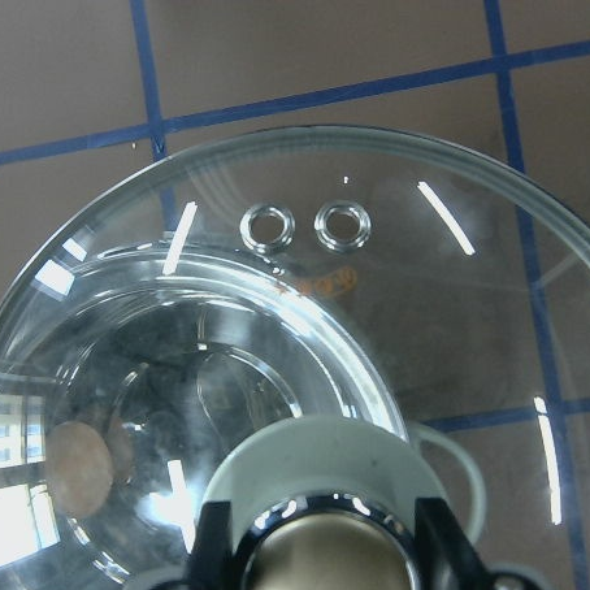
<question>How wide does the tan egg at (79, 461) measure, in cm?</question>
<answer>I'd say 2.7 centimeters.</answer>
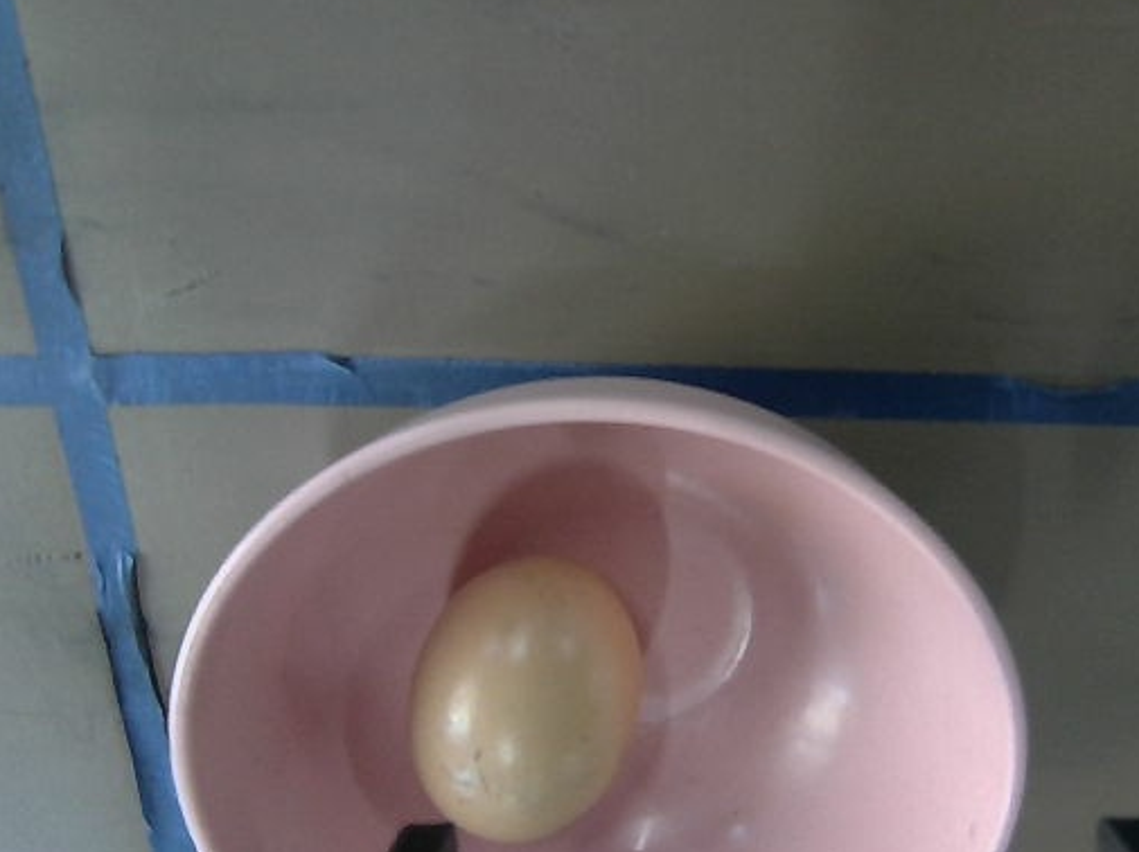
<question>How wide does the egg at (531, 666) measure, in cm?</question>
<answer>I'd say 4.2 centimeters.</answer>
